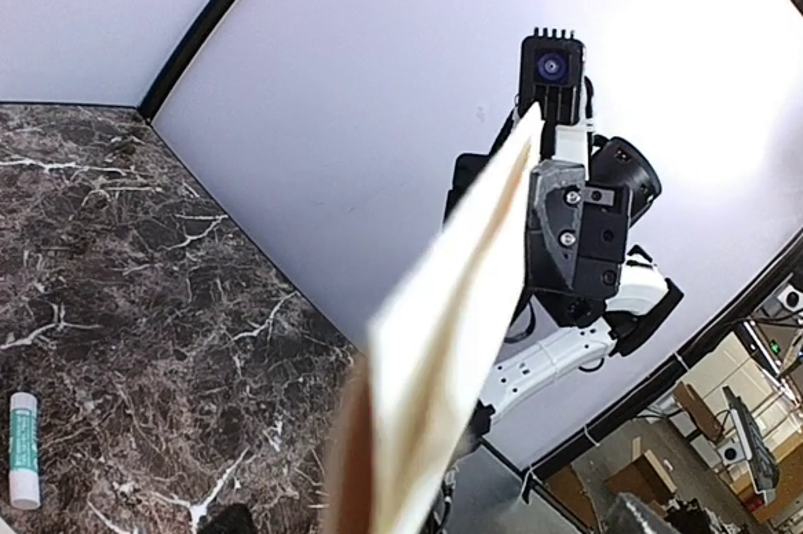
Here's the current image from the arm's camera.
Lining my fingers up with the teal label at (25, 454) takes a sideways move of 29 cm to the left.
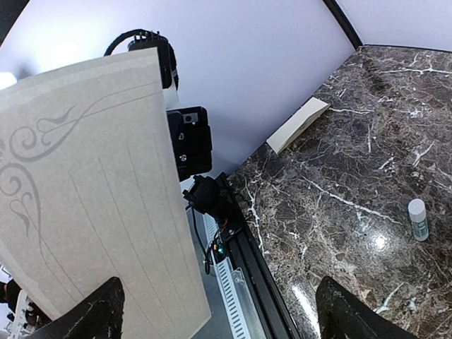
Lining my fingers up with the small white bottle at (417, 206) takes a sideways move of 25 cm to the right.
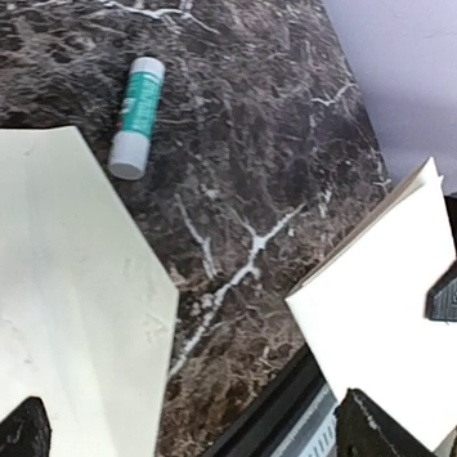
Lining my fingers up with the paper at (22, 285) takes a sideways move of 9 cm to the left.
